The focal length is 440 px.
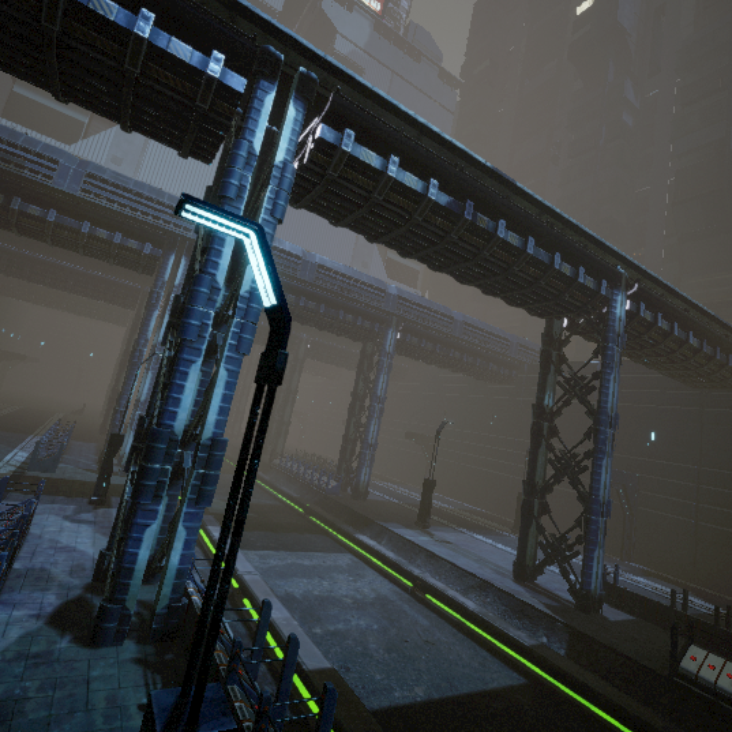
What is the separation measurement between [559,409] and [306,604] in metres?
11.8

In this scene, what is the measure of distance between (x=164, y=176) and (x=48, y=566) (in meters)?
44.7

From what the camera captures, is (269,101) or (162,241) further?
(162,241)

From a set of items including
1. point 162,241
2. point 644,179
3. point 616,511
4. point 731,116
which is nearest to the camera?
point 162,241

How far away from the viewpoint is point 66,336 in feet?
224

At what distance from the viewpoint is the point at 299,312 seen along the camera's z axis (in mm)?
26135

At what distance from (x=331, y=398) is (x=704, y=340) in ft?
156

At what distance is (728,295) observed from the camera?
37.0 metres

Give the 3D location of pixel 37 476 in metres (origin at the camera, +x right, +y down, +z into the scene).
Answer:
(-13.21, 4.39, 17.83)

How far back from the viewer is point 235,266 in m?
11.3

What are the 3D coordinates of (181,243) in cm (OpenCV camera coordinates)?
(-980, -658, 2293)

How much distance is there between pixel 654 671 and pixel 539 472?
275 inches

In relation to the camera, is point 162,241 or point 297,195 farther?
point 162,241

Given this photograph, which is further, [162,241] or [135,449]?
[162,241]

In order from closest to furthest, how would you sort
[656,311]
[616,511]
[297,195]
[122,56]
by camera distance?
1. [122,56]
2. [297,195]
3. [656,311]
4. [616,511]

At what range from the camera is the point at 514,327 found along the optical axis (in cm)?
5649

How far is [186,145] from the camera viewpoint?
1006 centimetres

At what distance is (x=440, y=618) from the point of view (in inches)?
583

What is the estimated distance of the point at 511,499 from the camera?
110 feet

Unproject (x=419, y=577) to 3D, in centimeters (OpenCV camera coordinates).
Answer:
(193, 760, 1622)

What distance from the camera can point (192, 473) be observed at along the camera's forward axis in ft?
27.4

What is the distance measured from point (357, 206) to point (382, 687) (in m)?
11.6

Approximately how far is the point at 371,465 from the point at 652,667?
18.0 m
